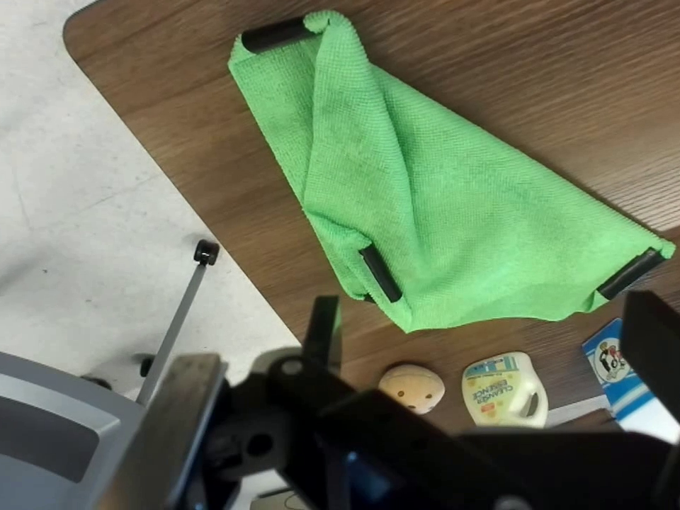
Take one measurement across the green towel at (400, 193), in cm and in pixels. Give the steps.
Real size ≈ 30.1 cm
Opposite edges: (235, 78), (573, 313)
Apparent size = √((573 - 235)² + (313 - 78)²) = 412 px
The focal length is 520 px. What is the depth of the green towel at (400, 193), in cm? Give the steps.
Depth = focal length · real size / apparent size = 520 · 30.1 / 412 = 38.0 cm
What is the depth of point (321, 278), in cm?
40.3
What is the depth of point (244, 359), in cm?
161.4
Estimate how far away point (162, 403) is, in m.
0.100
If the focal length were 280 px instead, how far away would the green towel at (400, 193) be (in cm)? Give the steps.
Depth = focal length · real size / apparent size = 280 · 30.1 / 412 = 20.5 cm
